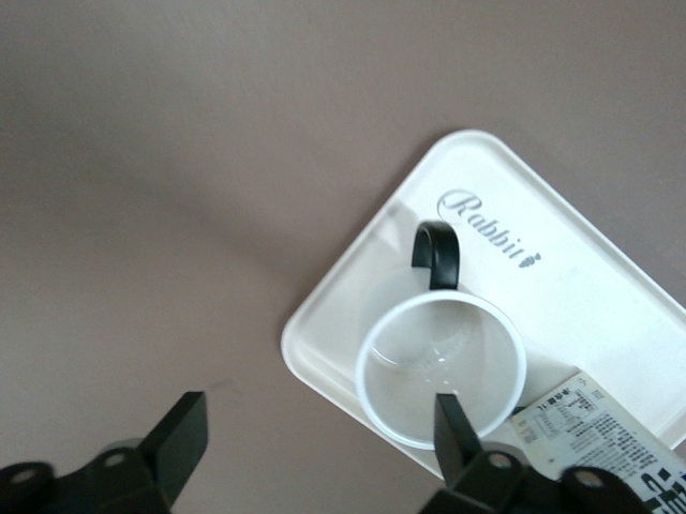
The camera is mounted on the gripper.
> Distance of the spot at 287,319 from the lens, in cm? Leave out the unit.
31.2
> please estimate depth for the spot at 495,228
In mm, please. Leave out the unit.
298
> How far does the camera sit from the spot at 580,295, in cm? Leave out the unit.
31.1
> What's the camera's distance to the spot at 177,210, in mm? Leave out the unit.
292
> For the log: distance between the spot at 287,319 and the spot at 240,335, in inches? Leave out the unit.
1.5
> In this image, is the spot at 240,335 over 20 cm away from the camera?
Yes
